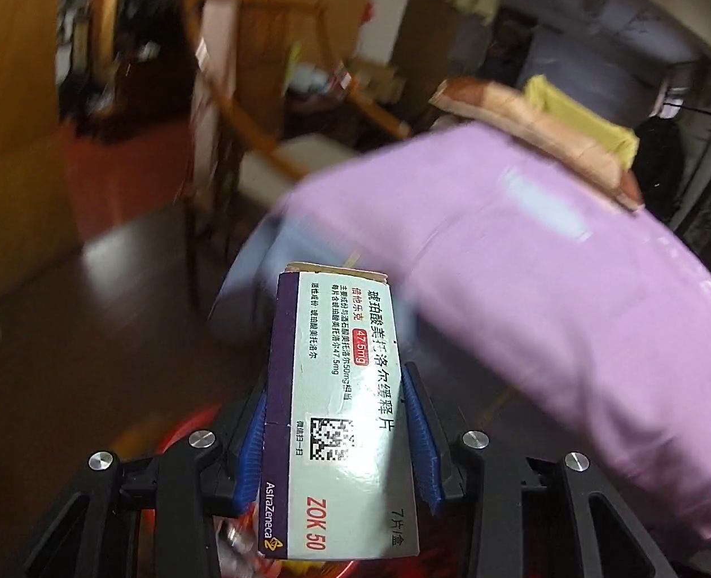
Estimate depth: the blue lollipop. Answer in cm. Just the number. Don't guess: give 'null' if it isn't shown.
null
What's the depth of pixel 112,285 in this frame, in cm? Just the number.
104.7
How much distance separates the camera from pixel 399,72, in cm? Just the number.
223.0
